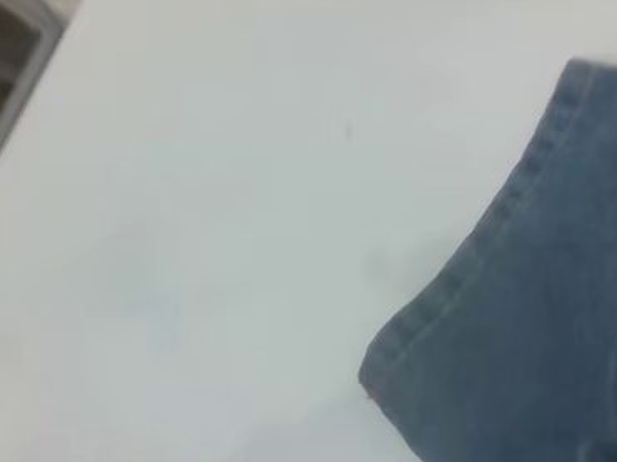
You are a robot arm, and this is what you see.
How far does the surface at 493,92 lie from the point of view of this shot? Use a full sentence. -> Looking through the camera, the surface at 493,92 is about 0.519 metres away.
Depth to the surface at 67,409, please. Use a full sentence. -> Along the camera's viewing axis, the surface at 67,409 is 0.646 metres out.
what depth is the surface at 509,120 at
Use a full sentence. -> From the lens, the surface at 509,120 is about 0.501 metres away.
